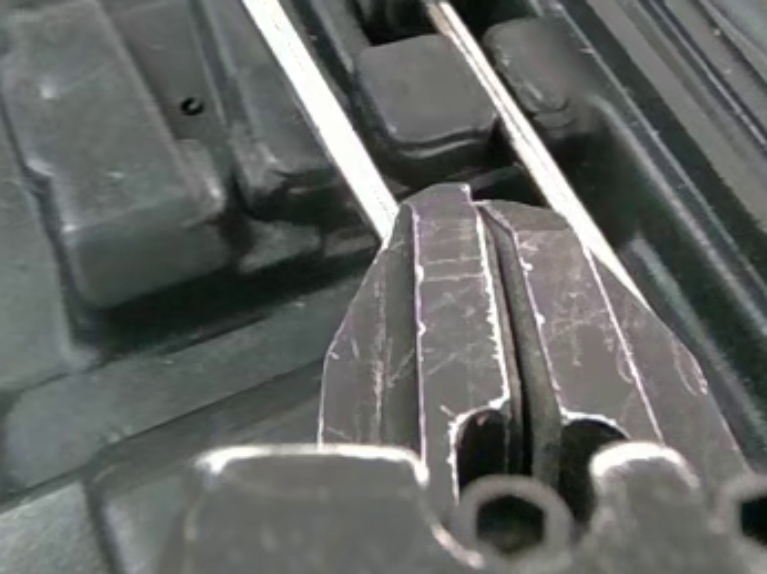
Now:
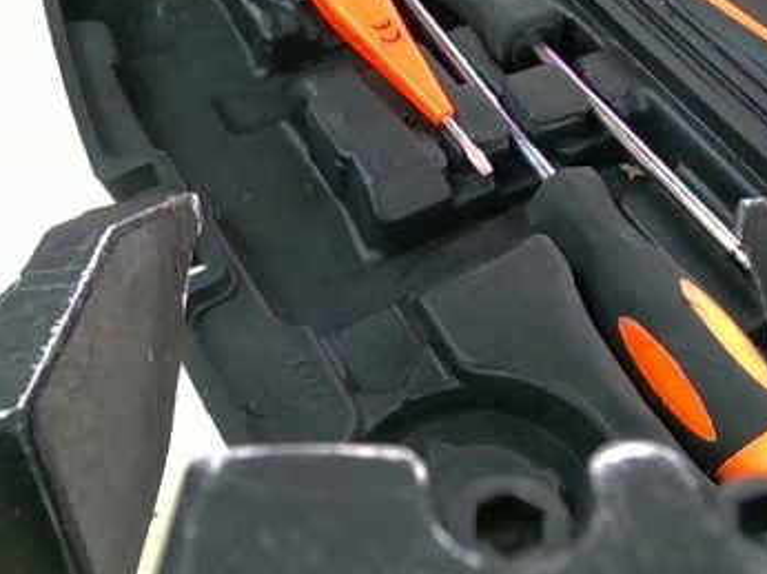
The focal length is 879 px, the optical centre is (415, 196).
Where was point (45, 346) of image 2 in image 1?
out of view
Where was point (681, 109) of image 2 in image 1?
[651, 140]
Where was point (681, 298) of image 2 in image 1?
hidden
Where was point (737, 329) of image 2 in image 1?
out of view
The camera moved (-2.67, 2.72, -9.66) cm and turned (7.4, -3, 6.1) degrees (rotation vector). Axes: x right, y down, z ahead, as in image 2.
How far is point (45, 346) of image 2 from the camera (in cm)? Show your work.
In image 1: out of view, so can't triangulate
Estimated depth: about 6.3 cm
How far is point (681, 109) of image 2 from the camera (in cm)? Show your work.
In image 1: (651, 140)
Lens distortion: small
Without the rotation = (651, 140) rotated by (-7.4, 3, -6.1) degrees = (699, 226)
Shift in y = 226 - 109 = 117 px
Pixels from centre = 226 - 196 = 30 px
Depth = (focal length * move down - pixels from centre * move ahead) / shift = (879 * 2.72 - 30 * (-9.66)) / 117 = (2390.88 - (-289.8)) / 117 = 2680.68 / 117 = 22.9 cm
